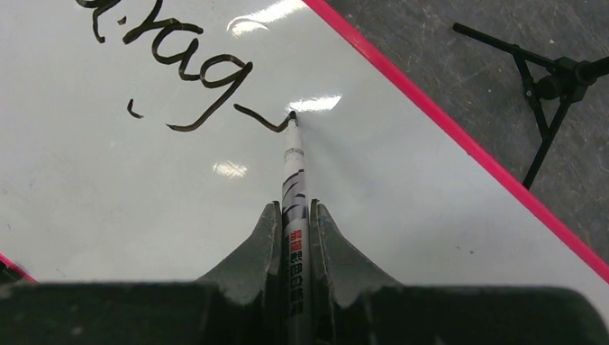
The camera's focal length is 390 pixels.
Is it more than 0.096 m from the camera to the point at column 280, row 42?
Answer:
yes
